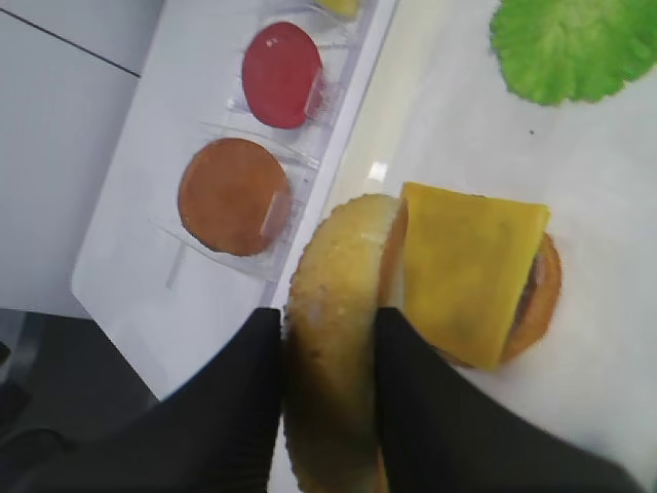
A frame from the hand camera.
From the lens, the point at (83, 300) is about 717 mm away.
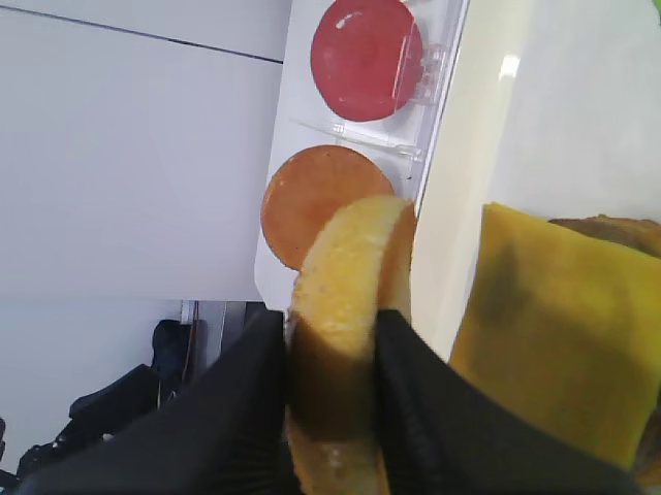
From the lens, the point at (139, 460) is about 58 mm away.
